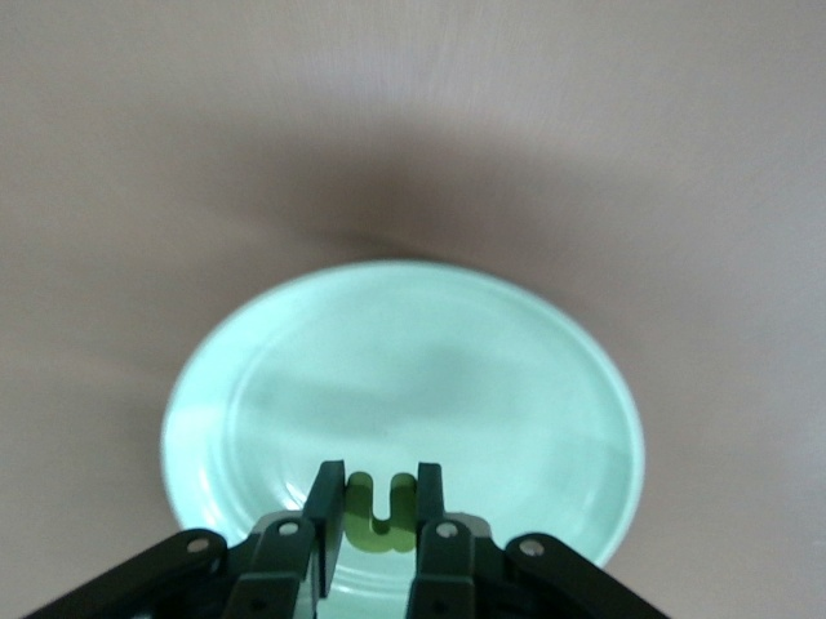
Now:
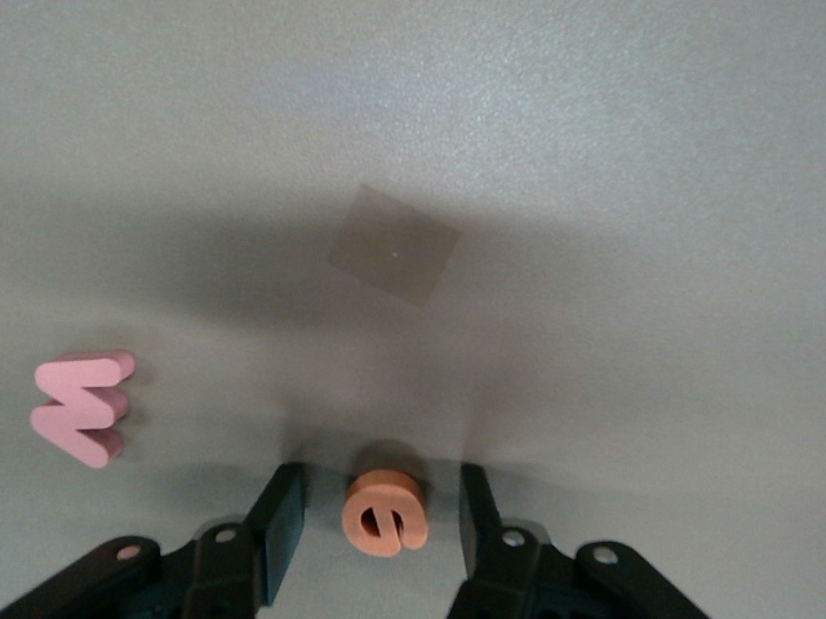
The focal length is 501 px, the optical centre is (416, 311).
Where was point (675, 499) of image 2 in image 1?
out of view
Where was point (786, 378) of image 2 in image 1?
out of view
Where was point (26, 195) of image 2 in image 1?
out of view
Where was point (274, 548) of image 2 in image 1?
on the gripper
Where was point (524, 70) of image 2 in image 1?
out of view
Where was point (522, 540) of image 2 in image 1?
on the gripper
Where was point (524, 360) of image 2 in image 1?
out of view
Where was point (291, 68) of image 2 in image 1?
out of view
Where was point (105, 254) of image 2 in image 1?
out of view
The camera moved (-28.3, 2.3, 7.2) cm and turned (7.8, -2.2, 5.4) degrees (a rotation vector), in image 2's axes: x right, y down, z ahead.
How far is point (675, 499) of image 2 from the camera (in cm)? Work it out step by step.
In image 1: out of view, so can't triangulate
Depth by eye ≈ 15.3 cm
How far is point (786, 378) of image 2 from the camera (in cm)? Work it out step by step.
In image 1: out of view, so can't triangulate
Depth by eye ≈ 14.2 cm
